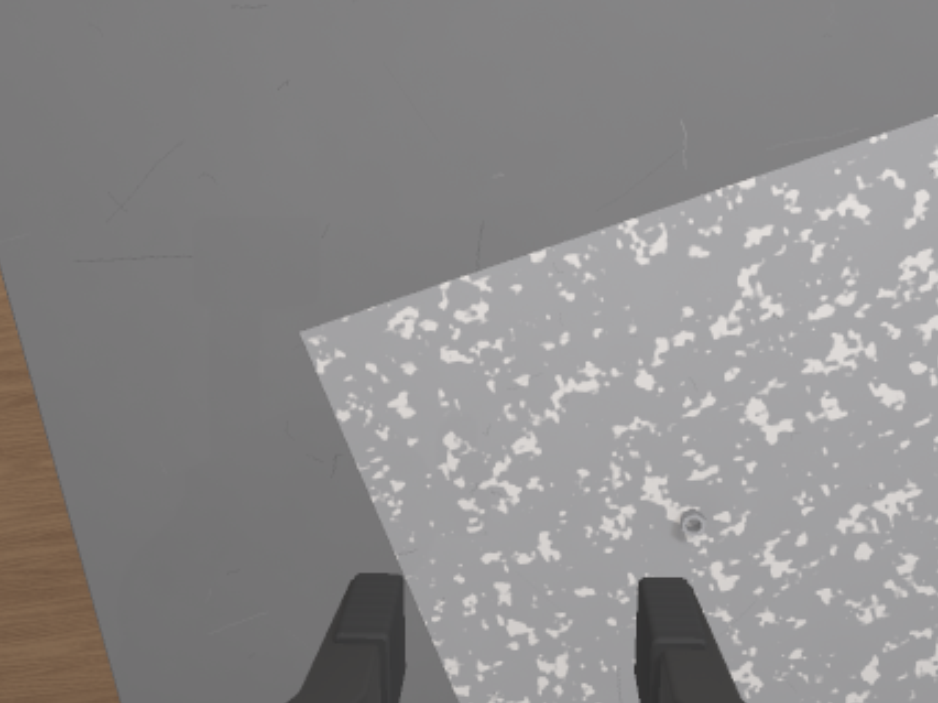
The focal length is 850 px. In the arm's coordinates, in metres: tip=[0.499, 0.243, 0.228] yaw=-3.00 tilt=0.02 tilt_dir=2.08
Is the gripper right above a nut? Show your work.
Nut: pixel (696, 527)
Where the gripper would land: (518, 289)
Offset right in the image ≈ 0.077 m
Offset up in the image ≈ -0.105 m
Image right, in the arm's axes = (cos(yaw), sin(yaw)) = (cos(-3.00), sin(-3.00)) = (-0.990, -0.141)
Image up, in the arm's axes = (-sin(yaw), cos(yaw)) = (0.141, -0.990)
Move = offset right × image right + offset up × image up = 0.077 × (-0.990, -0.141) + (-0.105) × (0.141, -0.990) = (-0.091, 0.093) m
Goal = tip + move = (0.499, 0.243) + (-0.091, 0.093) = (0.408, 0.336) m
Distance to move = √((-0.091)² + 0.093²) = 0.130 m
Lined up (within 0.02 m)? 0.130 ≥ 0.02, so no
